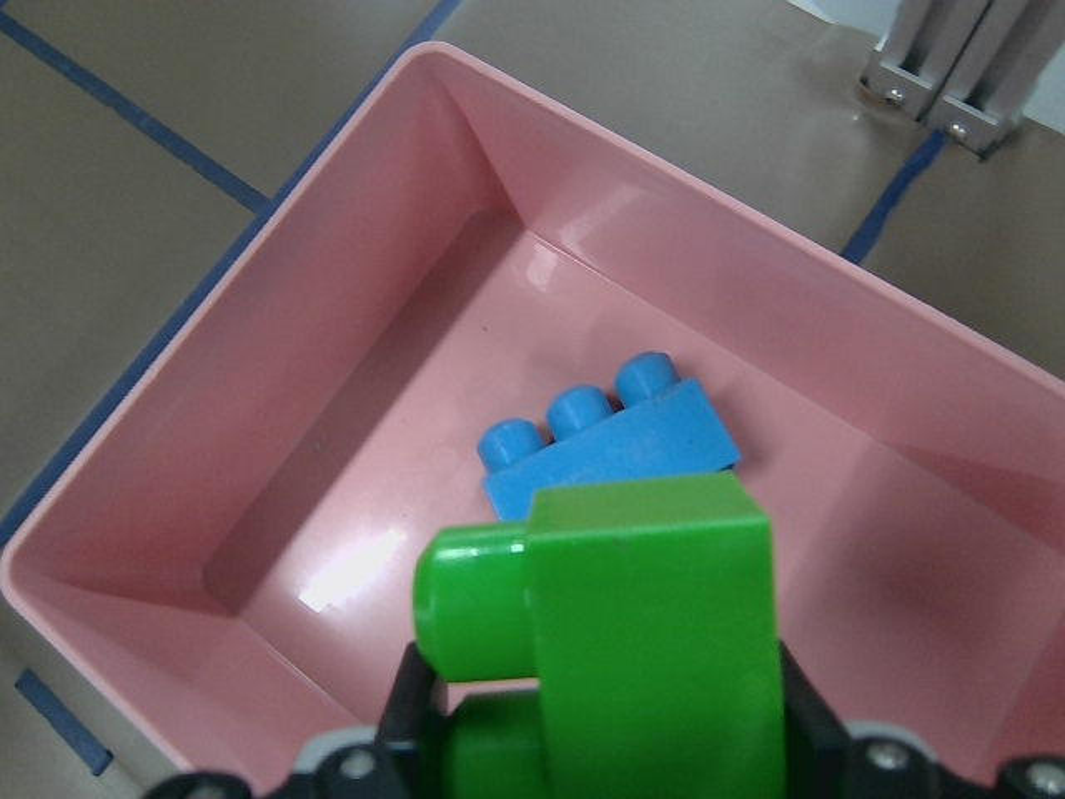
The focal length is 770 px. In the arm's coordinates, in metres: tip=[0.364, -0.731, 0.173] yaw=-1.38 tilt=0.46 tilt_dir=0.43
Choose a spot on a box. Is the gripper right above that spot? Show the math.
Box: at (478, 250)
Going straight down, the gripper lands at: (592, 678)
Error right in the image: about -0.055 m
Error up in the image: about 0.193 m
Image right, in the arm's axes = (cos(yaw), sin(yaw)) = (cos(-1.38), sin(-1.38)) = (0.190, -0.982)
Image up, in the arm's axes = (-sin(yaw), cos(yaw)) = (0.982, 0.190)
Move = error right * image right + error up * image up = -0.055 * (0.190, -0.982) + 0.193 * (0.982, 0.190) = (0.179, 0.091) m
New position = tip + move = (0.364, -0.731) + (0.179, 0.091) = (0.543, -0.640) m
Length of the move = sqrt(0.179^2 + 0.091^2) = 0.201 m
Lined up (within 0.02 m)? 0.201 >= 0.02, so no
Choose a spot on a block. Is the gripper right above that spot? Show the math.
Block: at (668, 431)
Going straight down, the gripper lands at: (592, 678)
Error right in the image: about 0.026 m
Error up in the image: about 0.090 m
Image right, in the arm's axes = (cos(yaw), sin(yaw)) = (cos(-1.38), sin(-1.38)) = (0.190, -0.982)
Image up, in the arm's axes = (-sin(yaw), cos(yaw)) = (0.982, 0.190)
Move = error right * image right + error up * image up = 0.026 * (0.190, -0.982) + 0.090 * (0.982, 0.190) = (0.093, -0.008) m
New position = tip + move = (0.364, -0.731) + (0.093, -0.008) = (0.457, -0.739) m
Length of the move = sqrt(0.093^2 + (-0.008)^2) = 0.093 m
Lined up (within 0.02 m)? 0.093 >= 0.02, so no
